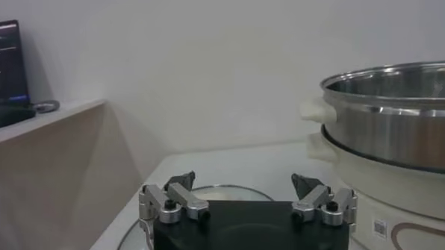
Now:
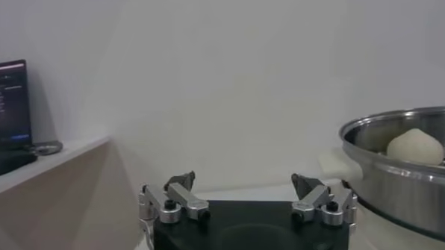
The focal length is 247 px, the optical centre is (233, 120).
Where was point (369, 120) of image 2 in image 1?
[351, 76]
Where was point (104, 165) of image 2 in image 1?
[101, 126]
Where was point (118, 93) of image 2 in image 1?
[112, 55]
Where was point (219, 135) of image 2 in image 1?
[212, 97]
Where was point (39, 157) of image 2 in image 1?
[37, 114]
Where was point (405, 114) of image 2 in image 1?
[385, 70]
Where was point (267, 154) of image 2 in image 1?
[258, 116]
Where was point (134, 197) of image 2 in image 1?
[132, 160]
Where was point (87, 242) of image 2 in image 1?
[88, 200]
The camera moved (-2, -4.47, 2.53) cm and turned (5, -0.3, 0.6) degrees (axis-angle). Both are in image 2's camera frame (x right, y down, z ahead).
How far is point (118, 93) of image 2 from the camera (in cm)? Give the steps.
Match in image 1: (112, 55)
Lens distortion: small
Without the rotation = (112, 55) rotated by (-5, 0.3, -0.6) degrees = (115, 79)
Disparity in y = 79 - 93 = -14 px
Pixels from centre = 79 - 120 = -41 px
Depth = (focal length * move down - pixels from centre * move ahead) / disparity = (247 * (-4.47) - (-41) * 2.53) / (-14) = (-1104.09 - (-103.73)) / (-14) = -1000.36 / (-14) = 71.5 cm
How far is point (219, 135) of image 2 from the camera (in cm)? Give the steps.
Match in image 1: (212, 97)
Lens distortion: small
Without the rotation = (212, 97) rotated by (-5, 0.3, -0.6) degrees = (213, 119)
Disparity in y = 119 - 135 = -16 px
Pixels from centre = 119 - 120 = -1 px
Depth = (focal length * move down - pixels from centre * move ahead) / disparity = (247 * (-4.47) - (-1) * 2.53) / (-16) = (-1104.09 - (-2.53)) / (-16) = -1101.56 / (-16) = 68.8 cm
